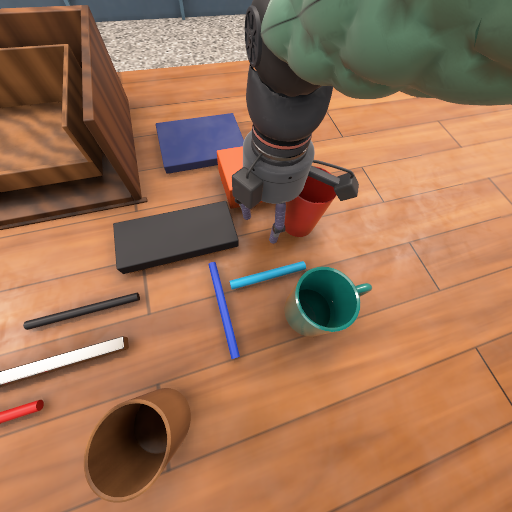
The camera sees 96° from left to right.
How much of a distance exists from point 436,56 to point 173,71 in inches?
26.58

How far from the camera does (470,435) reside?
0.293m

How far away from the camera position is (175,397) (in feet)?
0.845

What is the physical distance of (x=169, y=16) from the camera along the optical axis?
224.4cm

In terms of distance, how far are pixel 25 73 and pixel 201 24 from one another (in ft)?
8.863

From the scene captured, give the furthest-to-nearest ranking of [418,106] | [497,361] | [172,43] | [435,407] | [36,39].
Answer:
[172,43] > [418,106] > [36,39] > [497,361] > [435,407]

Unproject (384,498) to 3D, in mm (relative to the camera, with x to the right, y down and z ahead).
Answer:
(146, 275, 262)

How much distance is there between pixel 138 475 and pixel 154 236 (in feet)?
0.900

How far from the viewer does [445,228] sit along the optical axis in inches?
16.71

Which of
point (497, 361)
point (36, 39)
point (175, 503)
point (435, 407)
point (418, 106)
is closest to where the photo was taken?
point (175, 503)

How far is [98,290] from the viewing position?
33.5 cm

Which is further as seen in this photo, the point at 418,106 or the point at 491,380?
the point at 418,106

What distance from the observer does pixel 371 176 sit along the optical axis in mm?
465

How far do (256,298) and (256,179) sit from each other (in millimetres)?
174

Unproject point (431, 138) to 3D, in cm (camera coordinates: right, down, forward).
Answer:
(40.0, -26.8, 52.6)

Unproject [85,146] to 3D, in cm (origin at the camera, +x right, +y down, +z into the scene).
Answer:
(-25.2, -16.2, 34.1)

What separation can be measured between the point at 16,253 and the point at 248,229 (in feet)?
1.162

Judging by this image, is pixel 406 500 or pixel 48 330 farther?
pixel 48 330

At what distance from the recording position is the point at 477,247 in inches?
16.23

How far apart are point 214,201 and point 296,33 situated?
1.012 ft

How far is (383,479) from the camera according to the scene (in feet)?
0.883

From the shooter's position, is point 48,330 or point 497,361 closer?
point 48,330

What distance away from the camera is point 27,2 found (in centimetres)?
192.2
